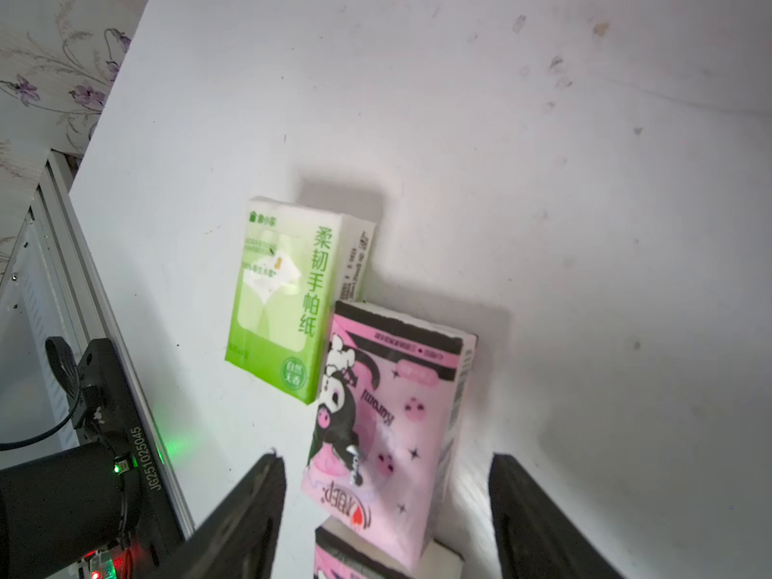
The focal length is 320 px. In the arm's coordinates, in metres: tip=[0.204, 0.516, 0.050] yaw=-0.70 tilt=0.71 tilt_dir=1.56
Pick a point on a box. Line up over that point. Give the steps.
Box: at (347, 558)
Going straight down, the gripper lands at: (397, 457)
Offset right in the picture ≈ -0.020 m
Offset up in the picture ≈ -0.037 m
Picture right, in the arm's axes = (cos(yaw), sin(yaw)) = (cos(-0.70), sin(-0.70)) = (0.765, -0.644)
Picture up, in the arm's axes = (-sin(yaw), cos(yaw)) = (0.644, 0.765)
Move = offset right × picture right + offset up × picture up = -0.020 × (0.765, -0.644) + (-0.037) × (0.644, 0.765) = (-0.039, -0.015) m
Goal = tip + move = (0.204, 0.516) + (-0.039, -0.015) = (0.165, 0.501) m
Length of the move = √((-0.039)² + (-0.015)²) = 0.042 m
Lined up already (within 0.02 m)? 0.042 ≥ 0.02, so no
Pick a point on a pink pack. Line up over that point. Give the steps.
Pink pack: at (398, 360)
Going straight down, the gripper lands at: (397, 457)
Offset right in the picture ≈ 0.000 m
Offset up in the picture ≈ 0.029 m
Picture right, in the arm's axes = (cos(yaw), sin(yaw)) = (cos(-0.70), sin(-0.70)) = (0.765, -0.644)
Picture up, in the arm's axes = (-sin(yaw), cos(yaw)) = (0.644, 0.765)
Move = offset right × picture right + offset up × picture up = 0.000 × (0.765, -0.644) + 0.029 × (0.644, 0.765) = (0.019, 0.022) m
Goal = tip + move = (0.204, 0.516) + (0.019, 0.022) = (0.223, 0.538) m
Length of the move = √(0.019² + 0.022²) = 0.029 m
Lined up already (within 0.02 m)? 0.029 ≥ 0.02, so no
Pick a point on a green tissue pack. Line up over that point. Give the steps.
Green tissue pack: at (305, 250)
Going straight down, the gripper lands at: (397, 457)
Offset right in the picture ≈ -0.038 m
Offset up in the picture ≈ 0.066 m
Picture right, in the arm's axes = (cos(yaw), sin(yaw)) = (cos(-0.70), sin(-0.70)) = (0.765, -0.644)
Picture up, in the arm's axes = (-sin(yaw), cos(yaw)) = (0.644, 0.765)
Move = offset right × picture right + offset up × picture up = -0.038 × (0.765, -0.644) + 0.066 × (0.644, 0.765) = (0.013, 0.075) m
Goal = tip + move = (0.204, 0.516) + (0.013, 0.075) = (0.217, 0.591) m
Length of the move = √(0.013² + 0.075²) = 0.076 m
Lined up already (within 0.02 m)? 0.076 ≥ 0.02, so no
